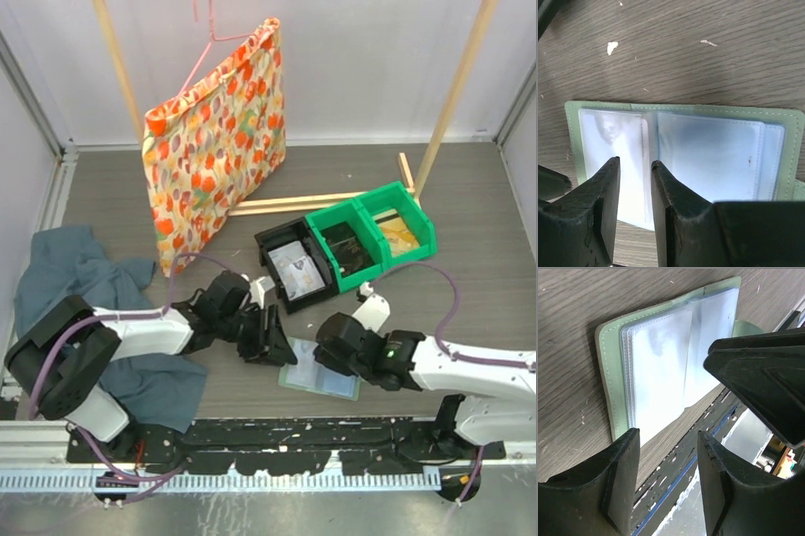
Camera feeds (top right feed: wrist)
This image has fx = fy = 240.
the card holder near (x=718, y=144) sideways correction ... 49 mm to the right
